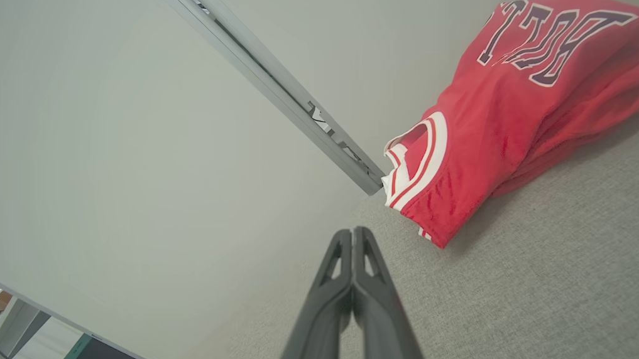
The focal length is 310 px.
What's the range from the camera to the spot at (102, 255)? No need to be exact. That's 88 centimetres.
So how far away from us is the spot at (622, 248) in this picture? No need to be exact. 15 centimetres, roughly.
Is the spot at (550, 162) nearer to the point the photo was taken from than the spot at (192, 107)? Yes
What's the depth to the spot at (488, 5)? No need to be exact. I'd estimate 58 centimetres.
